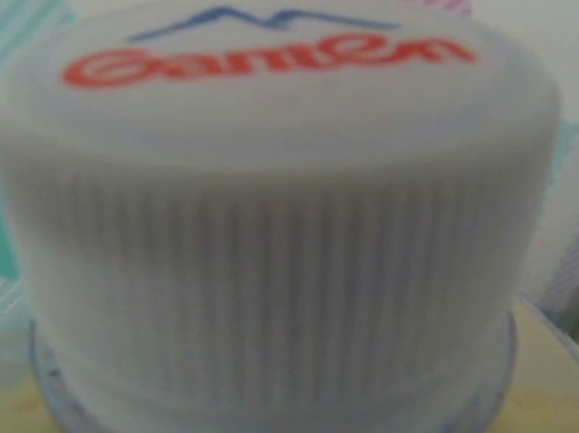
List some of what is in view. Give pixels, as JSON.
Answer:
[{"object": "white cap", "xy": [272, 216]}]

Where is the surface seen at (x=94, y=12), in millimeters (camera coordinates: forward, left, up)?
(227, 79, 83)

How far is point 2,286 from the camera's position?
32.0cm

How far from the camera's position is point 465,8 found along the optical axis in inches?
10.28

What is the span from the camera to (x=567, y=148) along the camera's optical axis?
0.338 meters

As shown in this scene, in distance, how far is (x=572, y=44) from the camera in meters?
0.288

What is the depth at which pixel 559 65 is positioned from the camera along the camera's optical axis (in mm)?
295

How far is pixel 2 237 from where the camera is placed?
295mm

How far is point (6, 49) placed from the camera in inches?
9.02

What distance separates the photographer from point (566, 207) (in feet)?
1.229
